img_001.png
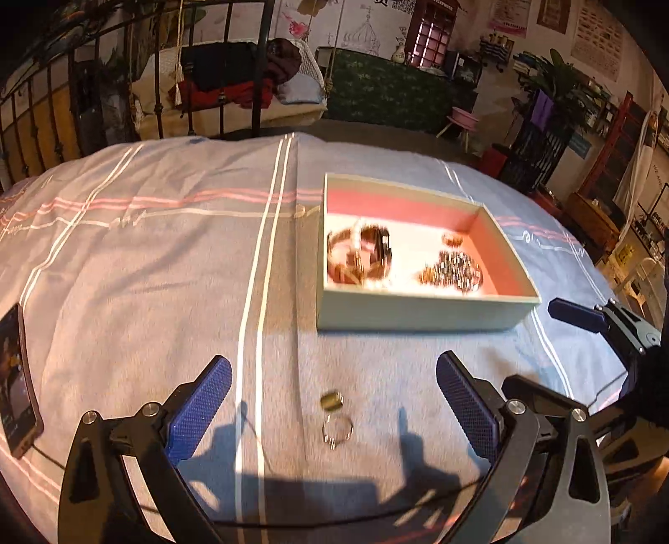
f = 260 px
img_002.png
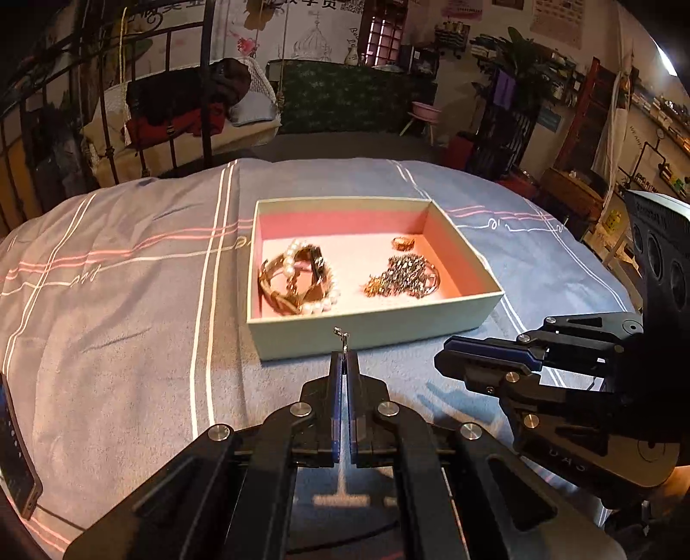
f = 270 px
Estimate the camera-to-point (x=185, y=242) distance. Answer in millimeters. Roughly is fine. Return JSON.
{"result_mm": 272}
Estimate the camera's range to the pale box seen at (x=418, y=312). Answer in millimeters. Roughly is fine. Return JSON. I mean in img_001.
{"result_mm": 176}
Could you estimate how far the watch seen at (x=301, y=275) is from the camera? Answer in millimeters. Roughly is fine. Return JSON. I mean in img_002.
{"result_mm": 218}
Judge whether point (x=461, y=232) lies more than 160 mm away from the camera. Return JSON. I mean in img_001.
{"result": true}
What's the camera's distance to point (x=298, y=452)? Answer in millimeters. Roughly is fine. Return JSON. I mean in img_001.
{"result_mm": 129}
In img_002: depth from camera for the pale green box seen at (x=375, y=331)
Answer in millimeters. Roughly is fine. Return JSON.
{"result_mm": 186}
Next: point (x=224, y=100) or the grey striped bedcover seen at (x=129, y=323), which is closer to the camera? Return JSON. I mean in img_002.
{"result": "grey striped bedcover seen at (x=129, y=323)"}
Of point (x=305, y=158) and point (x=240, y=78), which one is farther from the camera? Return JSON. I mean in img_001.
{"result": "point (x=240, y=78)"}
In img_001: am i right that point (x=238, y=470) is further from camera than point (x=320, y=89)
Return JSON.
{"result": false}
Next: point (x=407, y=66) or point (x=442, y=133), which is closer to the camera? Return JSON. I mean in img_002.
{"result": "point (x=407, y=66)"}
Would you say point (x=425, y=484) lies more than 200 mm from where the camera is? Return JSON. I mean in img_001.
{"result": false}
